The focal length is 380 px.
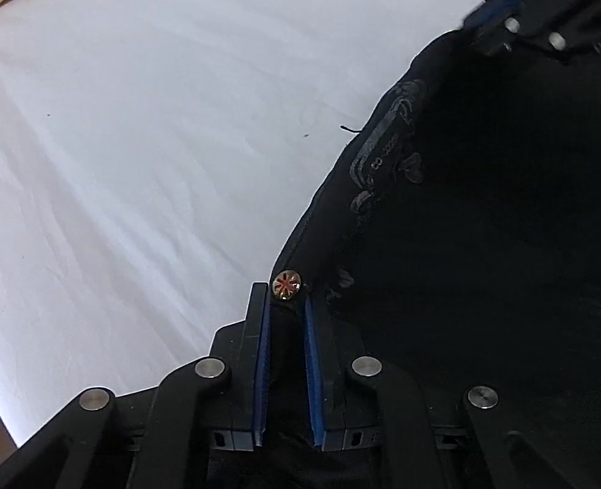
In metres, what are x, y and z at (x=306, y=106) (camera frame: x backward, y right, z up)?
(-0.295, 0.006, 0.110)

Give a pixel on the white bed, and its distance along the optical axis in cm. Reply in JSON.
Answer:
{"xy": [127, 96], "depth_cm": 30.5}

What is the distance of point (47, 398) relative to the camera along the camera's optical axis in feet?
0.680

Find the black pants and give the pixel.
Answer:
(511, 242)

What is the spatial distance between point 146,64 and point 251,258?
0.749 feet

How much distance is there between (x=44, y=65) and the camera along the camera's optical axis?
0.331m

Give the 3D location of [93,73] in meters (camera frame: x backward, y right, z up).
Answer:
(-0.320, -0.209, 0.168)

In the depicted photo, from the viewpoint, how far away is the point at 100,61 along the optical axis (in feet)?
1.072

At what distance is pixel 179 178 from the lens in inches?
10.61

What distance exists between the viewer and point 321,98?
299 mm

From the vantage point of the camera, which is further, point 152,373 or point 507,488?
point 152,373

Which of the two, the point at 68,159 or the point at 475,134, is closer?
the point at 475,134

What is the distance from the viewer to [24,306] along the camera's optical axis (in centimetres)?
23.1

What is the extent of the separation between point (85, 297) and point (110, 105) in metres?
0.177

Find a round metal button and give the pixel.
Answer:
[286,284]

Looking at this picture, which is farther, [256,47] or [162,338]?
[256,47]

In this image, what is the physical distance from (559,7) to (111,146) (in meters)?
0.327

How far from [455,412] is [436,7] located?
43.4 cm

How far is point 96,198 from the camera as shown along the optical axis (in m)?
0.263

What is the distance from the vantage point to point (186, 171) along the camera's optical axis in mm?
272
